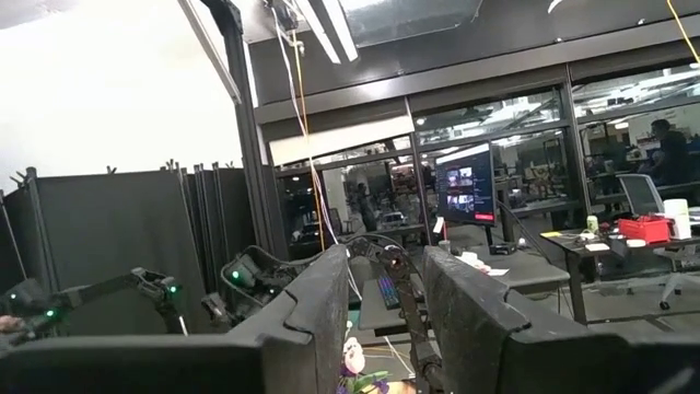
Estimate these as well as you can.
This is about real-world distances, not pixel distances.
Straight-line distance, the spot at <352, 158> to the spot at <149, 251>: 6.6 feet.
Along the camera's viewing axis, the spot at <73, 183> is 6.7 feet out.
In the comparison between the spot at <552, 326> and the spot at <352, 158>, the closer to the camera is the spot at <552, 326>.
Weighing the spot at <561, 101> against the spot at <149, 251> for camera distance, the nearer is the spot at <149, 251>.
